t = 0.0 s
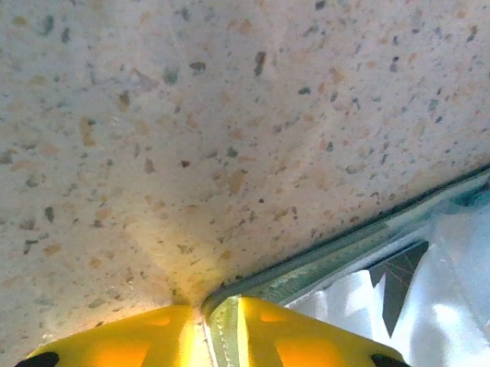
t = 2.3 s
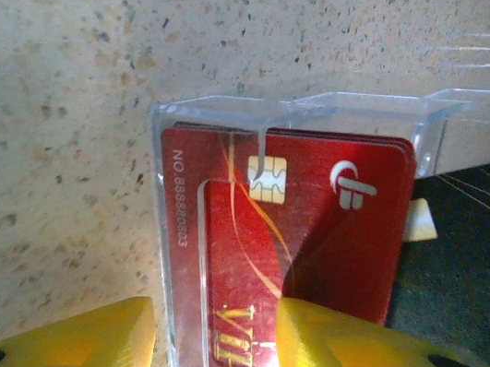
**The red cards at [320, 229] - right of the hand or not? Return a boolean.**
True

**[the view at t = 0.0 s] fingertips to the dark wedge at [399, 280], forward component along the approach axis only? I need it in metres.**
0.019 metres.

